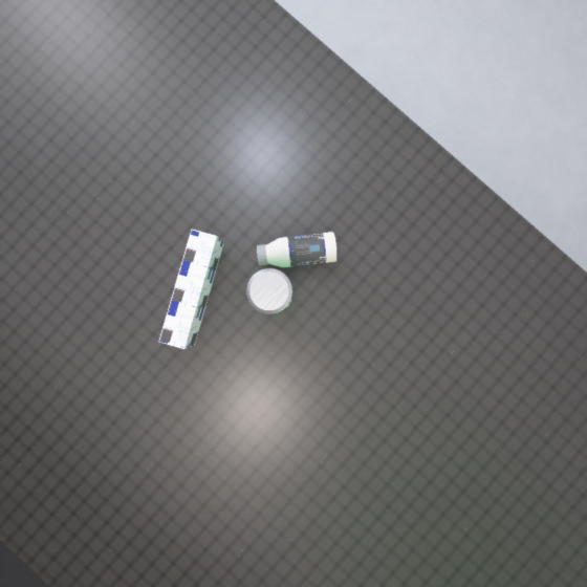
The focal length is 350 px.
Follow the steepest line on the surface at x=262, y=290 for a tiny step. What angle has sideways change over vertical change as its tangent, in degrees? 90°
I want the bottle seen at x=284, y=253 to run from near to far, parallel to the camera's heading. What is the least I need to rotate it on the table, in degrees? 84°
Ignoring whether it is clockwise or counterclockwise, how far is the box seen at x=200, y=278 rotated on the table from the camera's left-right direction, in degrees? 74°
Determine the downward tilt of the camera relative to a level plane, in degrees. 88°
